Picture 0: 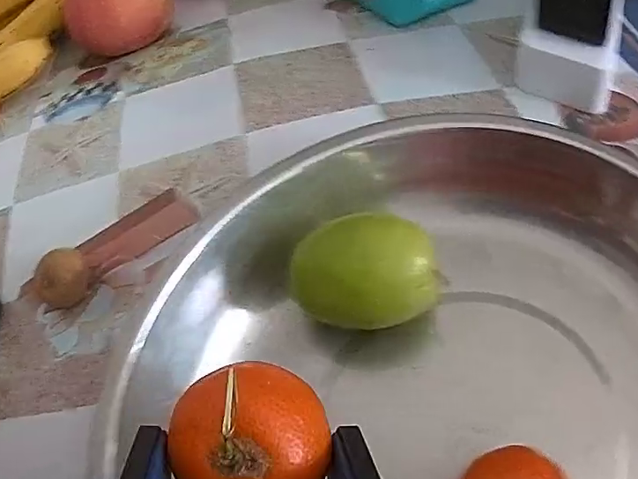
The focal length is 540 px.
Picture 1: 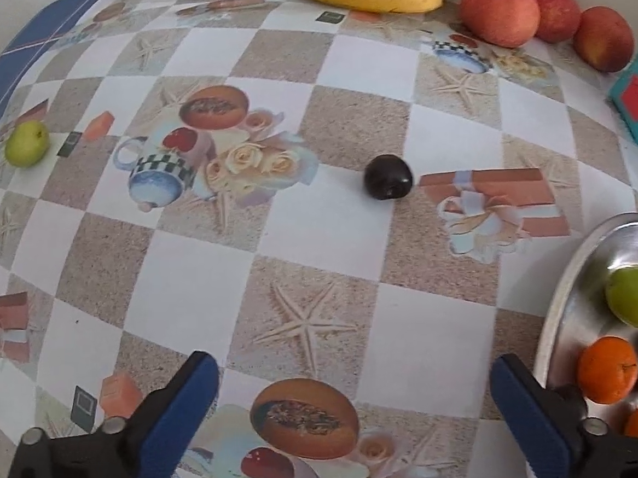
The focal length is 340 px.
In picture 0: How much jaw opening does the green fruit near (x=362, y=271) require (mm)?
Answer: 50 mm.
